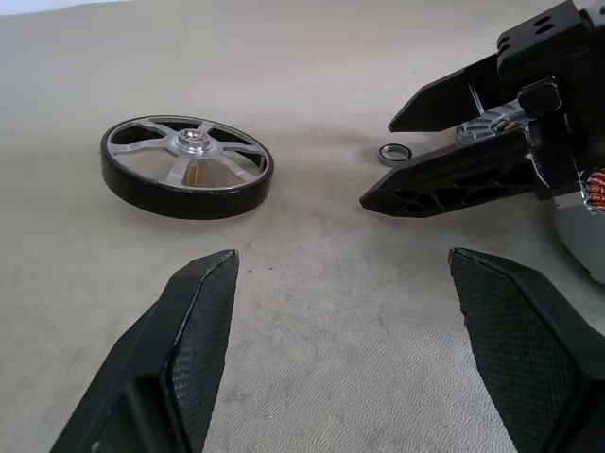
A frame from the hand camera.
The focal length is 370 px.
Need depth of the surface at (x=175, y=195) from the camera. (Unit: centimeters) 16.3 centimeters
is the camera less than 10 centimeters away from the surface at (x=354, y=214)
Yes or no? No
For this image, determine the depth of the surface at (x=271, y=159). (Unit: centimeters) 20.7 centimeters
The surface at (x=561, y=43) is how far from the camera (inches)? 5.3 inches
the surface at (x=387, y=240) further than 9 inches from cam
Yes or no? No
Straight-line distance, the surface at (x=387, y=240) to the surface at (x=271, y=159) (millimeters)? 78 millimeters
